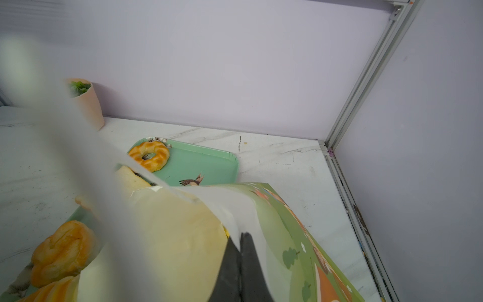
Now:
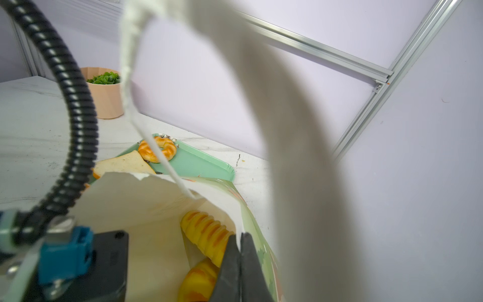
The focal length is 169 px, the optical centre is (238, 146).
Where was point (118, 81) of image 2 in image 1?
[85, 90]
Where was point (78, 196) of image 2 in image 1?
moved
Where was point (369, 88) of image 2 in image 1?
[384, 16]
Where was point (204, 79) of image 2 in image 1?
[179, 61]
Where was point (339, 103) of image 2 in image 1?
[347, 47]
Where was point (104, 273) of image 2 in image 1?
moved
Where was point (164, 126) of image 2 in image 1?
[151, 126]
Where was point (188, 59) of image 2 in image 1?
[152, 40]
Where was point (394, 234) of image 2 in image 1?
[437, 196]
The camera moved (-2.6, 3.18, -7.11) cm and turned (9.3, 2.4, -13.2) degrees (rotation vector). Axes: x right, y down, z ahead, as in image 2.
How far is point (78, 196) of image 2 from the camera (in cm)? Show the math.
Match in image 1: it moved, so can't triangulate
Estimated depth ~ 7.1 cm
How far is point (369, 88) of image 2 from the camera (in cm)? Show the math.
Match in image 1: (384, 16)
Lens distortion: small, but non-square pixels can throw off triangulation
Estimated depth ~ 51.0 cm
